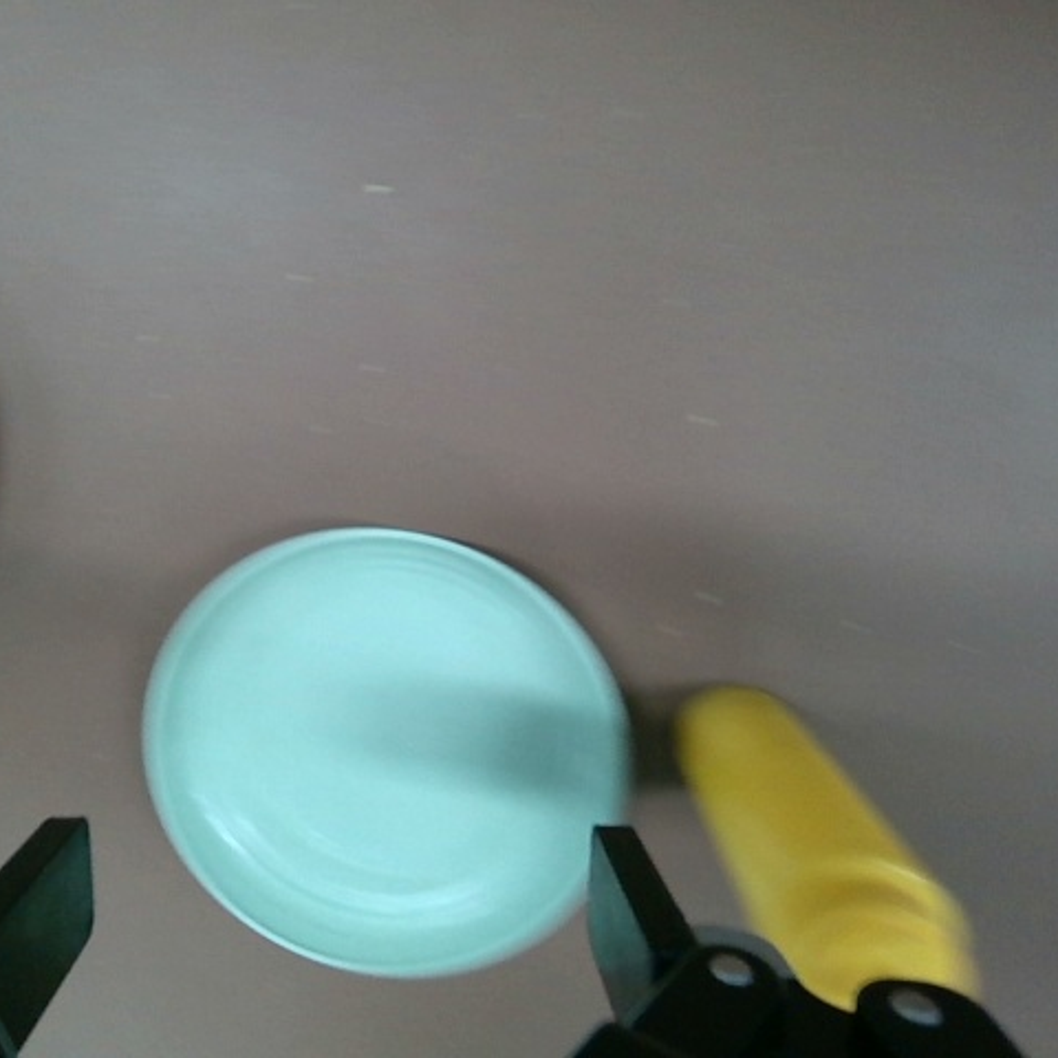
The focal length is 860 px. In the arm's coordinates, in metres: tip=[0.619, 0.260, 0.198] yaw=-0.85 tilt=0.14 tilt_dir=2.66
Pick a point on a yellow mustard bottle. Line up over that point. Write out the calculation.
Yellow mustard bottle: pixel (827, 880)
Going straight down, the gripper lands at: (433, 598)
Gap right in the image ≈ 0.116 m
Gap up in the image ≈ -0.046 m
Image right, in the arm's axes = (cos(yaw), sin(yaw)) = (cos(-0.85), sin(-0.85)) = (0.660, -0.751)
Image up, in the arm's axes = (-sin(yaw), cos(yaw)) = (0.751, 0.660)
Move = gap right × image right + gap up × image up = 0.116 × (0.660, -0.751) + (-0.046) × (0.751, 0.660) = (0.042, -0.117) m
Goal = tip + move = (0.619, 0.260) + (0.042, -0.117) = (0.661, 0.143) m
Length of the move = √(0.042² + (-0.117)²) = 0.124 m
Lined up before moving (within 0.02 m)? 0.124 ≥ 0.02, so no
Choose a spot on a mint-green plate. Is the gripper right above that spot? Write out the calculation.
Mint-green plate: pixel (386, 732)
Going straight down, the gripper lands at: (433, 598)
Gap right in the image ≈ -0.021 m
Gap up in the image ≈ -0.060 m
Image right, in the arm's axes = (cos(yaw), sin(yaw)) = (cos(-0.85), sin(-0.85)) = (0.660, -0.751)
Image up, in the arm's axes = (-sin(yaw), cos(yaw)) = (0.751, 0.660)
Move = gap right × image right + gap up × image up = -0.021 × (0.660, -0.751) + (-0.060) × (0.751, 0.660) = (-0.059, -0.024) m
Goal = tip + move = (0.619, 0.260) + (-0.059, -0.024) = (0.560, 0.236) m
Length of the move = √((-0.059)² + (-0.024)²) = 0.064 m
Lined up (within 0.02 m)? 0.064 ≥ 0.02, so no
